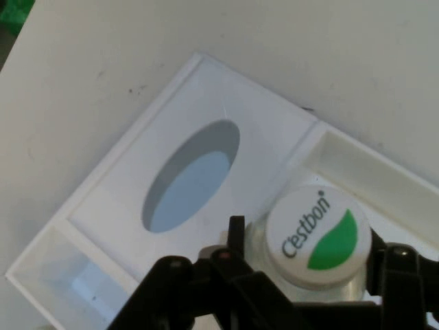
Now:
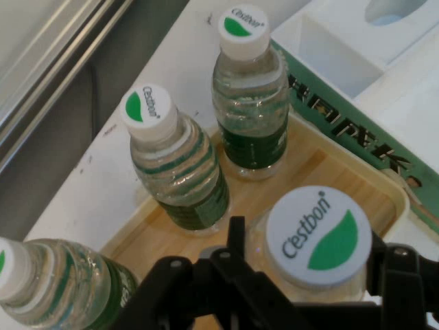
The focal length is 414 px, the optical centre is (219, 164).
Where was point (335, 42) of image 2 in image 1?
[103, 270]
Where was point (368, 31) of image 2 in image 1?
[147, 246]
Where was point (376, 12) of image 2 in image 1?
[180, 174]
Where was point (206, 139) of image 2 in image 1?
out of view
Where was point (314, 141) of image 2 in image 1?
out of view
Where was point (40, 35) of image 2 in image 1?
out of view
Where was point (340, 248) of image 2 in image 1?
moved
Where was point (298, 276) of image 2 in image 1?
moved
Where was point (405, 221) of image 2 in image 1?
out of view
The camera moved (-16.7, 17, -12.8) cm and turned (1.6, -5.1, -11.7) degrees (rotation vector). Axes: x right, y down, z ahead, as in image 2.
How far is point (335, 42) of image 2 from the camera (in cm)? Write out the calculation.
In image 1: (103, 270)
Lens distortion: small
Without the rotation = (103, 270) rotated by (-1.6, 5.1, 11.7) degrees = (121, 258)
Parallax in y = 258 - 42 = 216 px
Pixels from centre = 258 - 164 = 94 px
Depth = (focal length * move down - pixels from centre * move ahead) / parallax = (414 * 17 - 94 * (-12.8)) / 216 = (7038 - (-1203.2)) / 216 = 8241.2 / 216 = 38.2 cm
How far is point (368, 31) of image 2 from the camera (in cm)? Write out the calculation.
In image 1: (147, 246)
Lens distortion: small
Without the rotation = (147, 246) rotated by (-1.6, 5.1, 11.7) degrees = (168, 244)
Parallax in y = 244 - 31 = 213 px
Pixels from centre = 244 - 164 = 80 px
Depth = (focal length * move down - pixels from centre * move ahead) / parallax = (414 * 17 - 80 * (-12.8)) / 213 = (7038 - (-1024)) / 213 = 8062 / 213 = 37.8 cm
